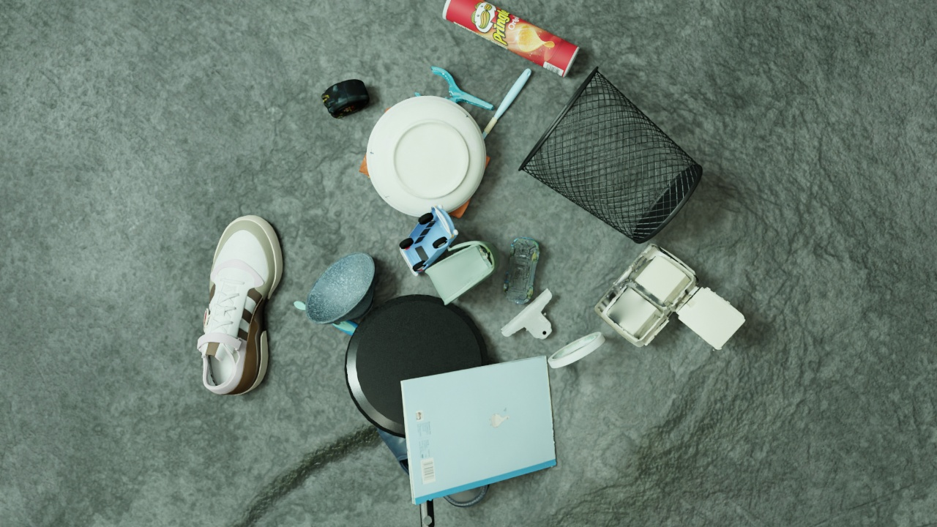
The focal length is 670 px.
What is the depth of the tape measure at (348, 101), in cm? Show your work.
Edge pixels: (324, 105), (367, 89)
Actual span ~ 7.2 cm
Span in pixels = sqrt((367 - 324)**2 + (105 - 89)**2) = 46 px
Depth = focal length * actual span / span in pixels = 670 * 7.2 / 46 = 104.9 cm
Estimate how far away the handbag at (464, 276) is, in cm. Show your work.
Edge pixels: (434, 287), (492, 246)
Actual span ~ 10.8 cm
Span in pixels = sqrt((492 - 434)**2 + (287 - 246)**2) = 71 px
Depth = focal length * actual span / span in pixels = 670 * 10.8 / 71 = 101.9 cm
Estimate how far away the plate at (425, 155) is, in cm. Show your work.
Edge pixels: (364, 157), (486, 157)
Actual span ~ 18.2 cm
Span in pixels = 486 - 364 = 122 px
Depth = focal length * actual span / span in pixels = 670 * 18.2 / 122 = 100.0 cm
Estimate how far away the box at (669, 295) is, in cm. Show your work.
Edge pixels: (628, 267), (720, 349)
Actual span ~ 18.5 cm
Span in pixels = sqrt((720 - 628)**2 + (349 - 267)**2) = 123 px
Depth = focal length * actual span / span in pixels = 670 * 18.5 / 123 = 100.8 cm
